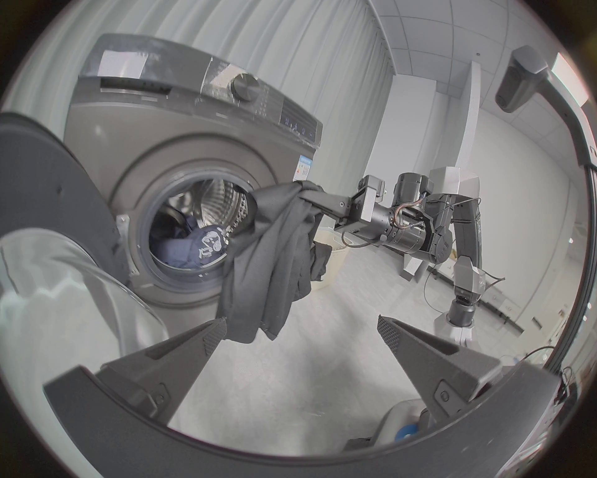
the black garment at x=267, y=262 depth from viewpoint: 23 cm
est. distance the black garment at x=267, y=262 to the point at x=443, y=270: 288 cm
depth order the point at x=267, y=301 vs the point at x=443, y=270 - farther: the point at x=443, y=270
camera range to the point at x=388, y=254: 242 cm
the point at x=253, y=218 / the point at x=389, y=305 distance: 135 cm
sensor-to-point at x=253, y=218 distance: 21 cm
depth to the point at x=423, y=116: 171 cm
